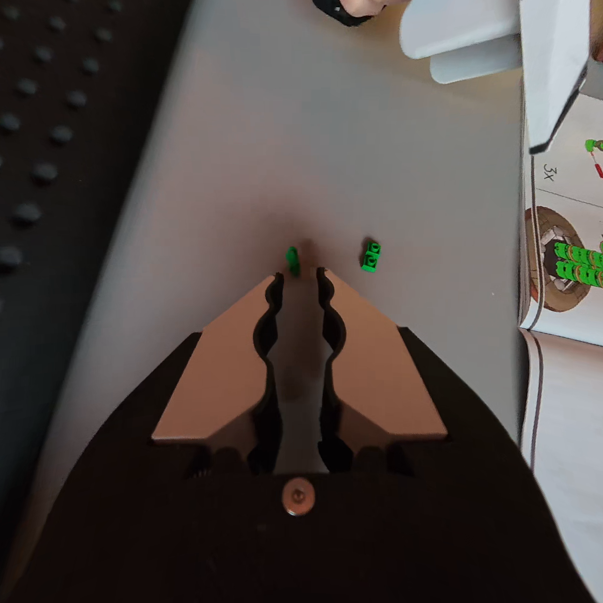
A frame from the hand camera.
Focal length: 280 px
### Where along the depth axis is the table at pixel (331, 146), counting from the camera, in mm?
179 mm

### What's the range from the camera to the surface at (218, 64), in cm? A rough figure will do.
18 cm

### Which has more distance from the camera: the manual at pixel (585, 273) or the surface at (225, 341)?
The manual at pixel (585, 273)

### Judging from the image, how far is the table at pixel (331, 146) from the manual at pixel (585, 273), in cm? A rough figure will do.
18 cm

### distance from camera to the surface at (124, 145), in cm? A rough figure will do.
15 cm

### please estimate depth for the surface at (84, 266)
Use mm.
136 mm

